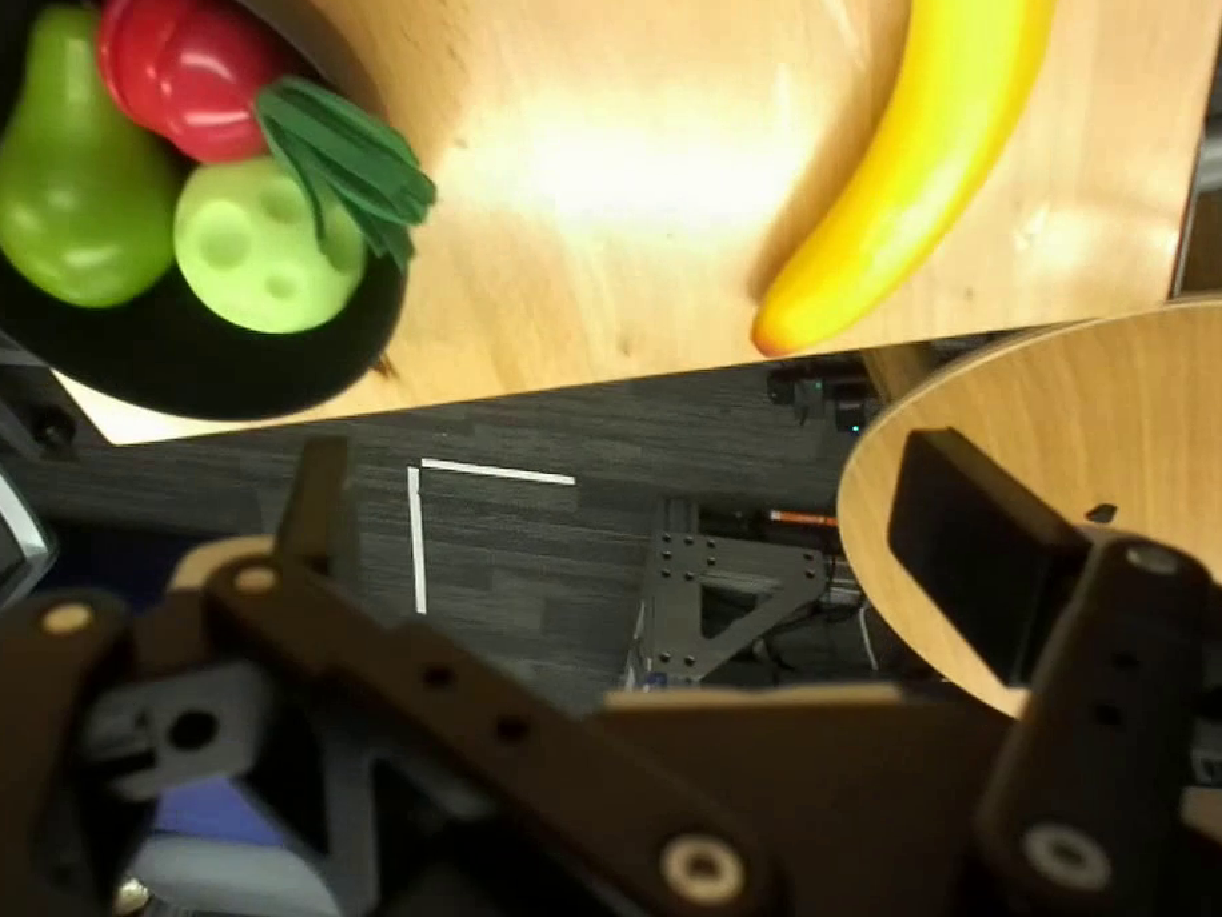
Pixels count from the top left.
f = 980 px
Q: If a robot misplaced the banana onto the green pear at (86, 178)'s location, which direction in the image fixes it, right or left?
(A) right
(B) left
A: (A)
Q: Hit the banana sideways toward the farthest side edge of the frame. Which way is that, right or left?
(A) right
(B) left
A: (B)
Q: If this photo were rotated a full 360 degrees, would the light green dimpled ball end up to the left or right of the green pear?
(A) left
(B) right
A: (B)
Q: Suppose the planner flips the frame vertically. Which side, right or left, holds the light green dimpled ball?
(A) right
(B) left
A: (B)
